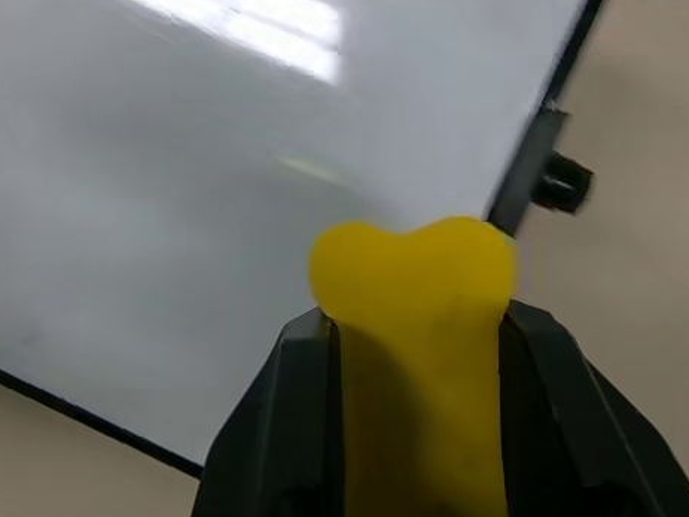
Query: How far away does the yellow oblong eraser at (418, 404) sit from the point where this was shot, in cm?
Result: 8.8
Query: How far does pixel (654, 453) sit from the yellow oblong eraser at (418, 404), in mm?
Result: 33
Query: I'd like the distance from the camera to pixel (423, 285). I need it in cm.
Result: 9.1
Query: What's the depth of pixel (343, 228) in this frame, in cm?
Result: 9.6
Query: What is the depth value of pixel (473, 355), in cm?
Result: 8.8
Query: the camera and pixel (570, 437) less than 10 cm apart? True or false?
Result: true
